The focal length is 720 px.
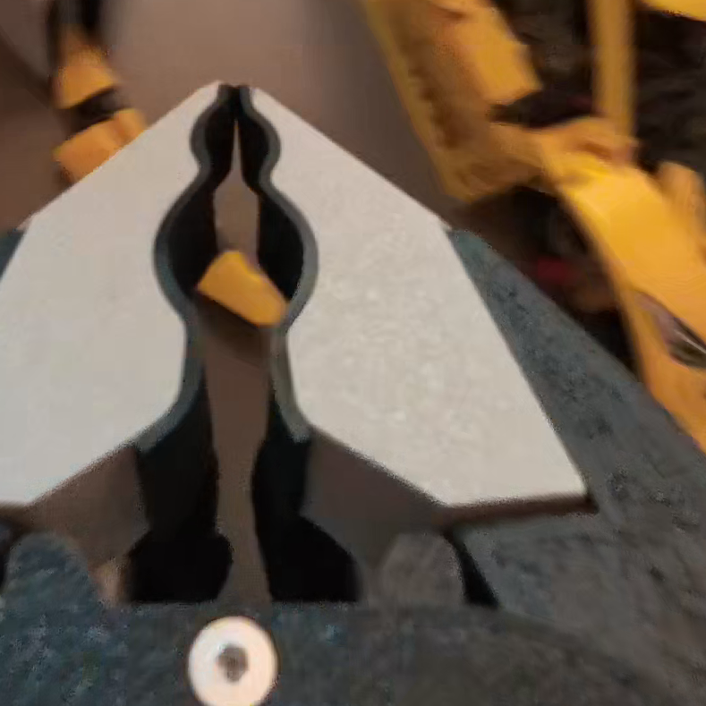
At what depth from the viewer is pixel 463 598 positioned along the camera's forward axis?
68 mm

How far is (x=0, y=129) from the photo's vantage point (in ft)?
0.556

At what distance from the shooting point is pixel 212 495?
183 mm

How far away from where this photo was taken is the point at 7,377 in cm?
7.4

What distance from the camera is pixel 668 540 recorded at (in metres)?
0.071

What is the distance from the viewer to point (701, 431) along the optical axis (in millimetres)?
198

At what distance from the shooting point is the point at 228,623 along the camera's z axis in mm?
58

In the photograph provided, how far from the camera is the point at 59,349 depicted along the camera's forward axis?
0.253 ft

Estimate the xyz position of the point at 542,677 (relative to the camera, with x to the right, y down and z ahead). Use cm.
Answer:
(1.2, 2.1, 5.9)

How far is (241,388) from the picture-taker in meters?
0.190
